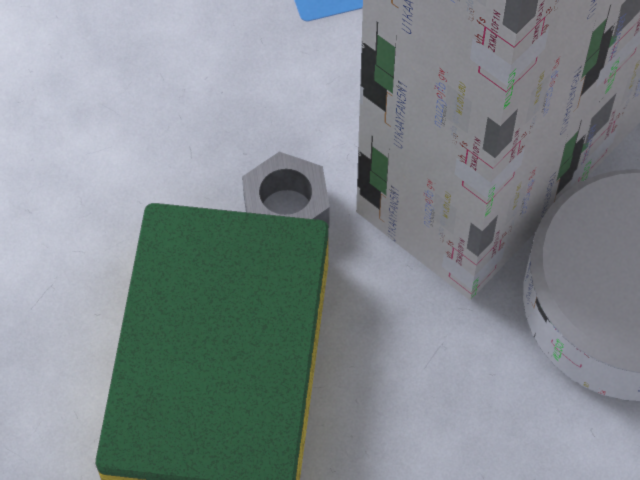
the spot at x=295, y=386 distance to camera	589 millimeters
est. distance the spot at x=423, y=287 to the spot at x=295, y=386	80 millimeters
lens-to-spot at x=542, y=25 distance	496 millimeters
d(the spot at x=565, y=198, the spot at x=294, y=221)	103 millimeters
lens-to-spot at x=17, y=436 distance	614 millimeters
